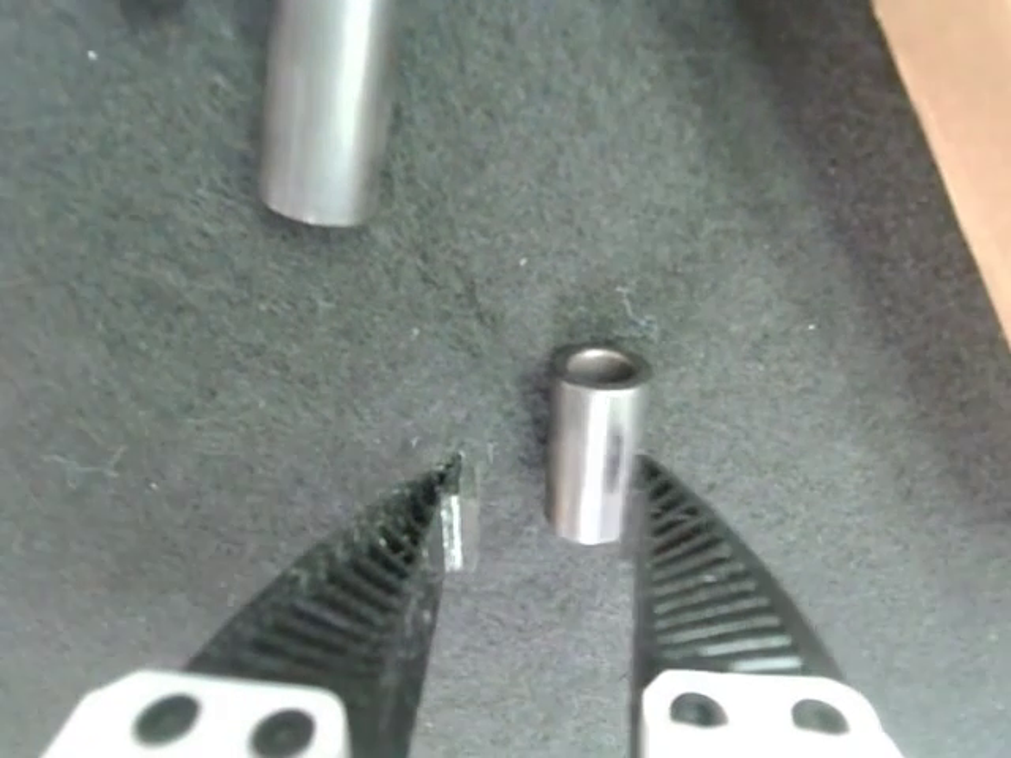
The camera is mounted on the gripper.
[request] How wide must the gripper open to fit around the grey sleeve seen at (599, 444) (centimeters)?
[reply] 1.7
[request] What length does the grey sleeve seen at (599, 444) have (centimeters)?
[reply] 4.0
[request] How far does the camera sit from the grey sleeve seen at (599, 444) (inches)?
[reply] 5.3
